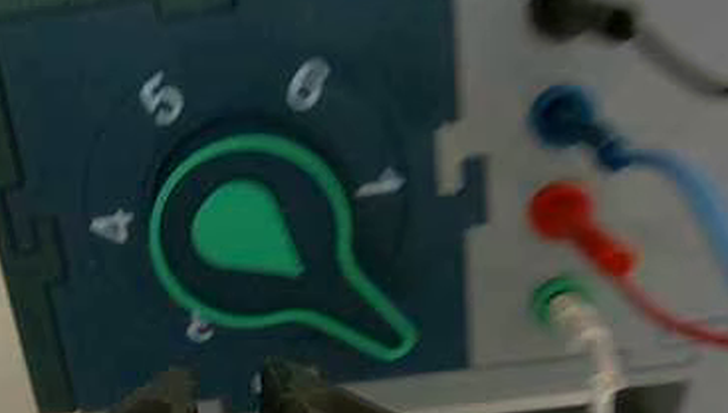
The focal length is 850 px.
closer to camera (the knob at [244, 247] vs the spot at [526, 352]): knob at [244, 247]
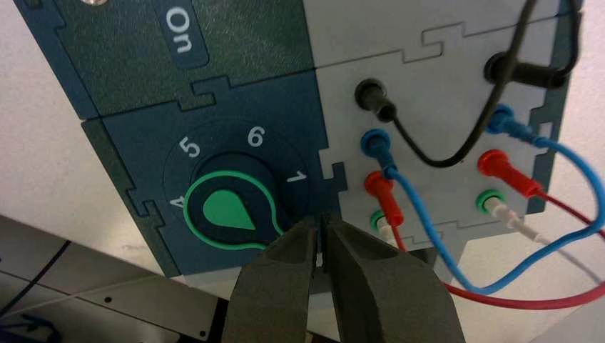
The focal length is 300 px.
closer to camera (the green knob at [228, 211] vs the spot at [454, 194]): green knob at [228, 211]
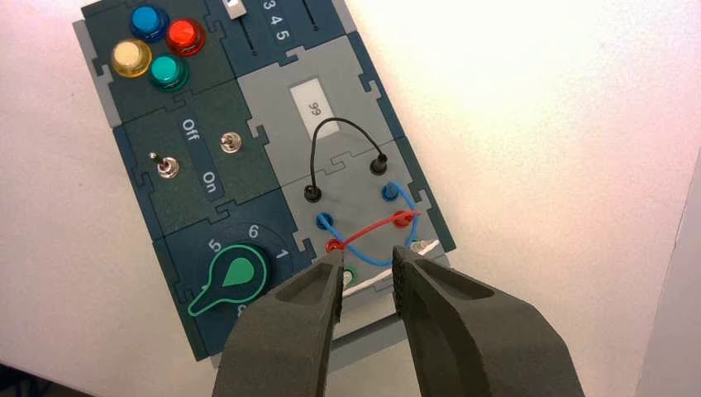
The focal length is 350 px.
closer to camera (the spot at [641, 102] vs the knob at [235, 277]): knob at [235, 277]
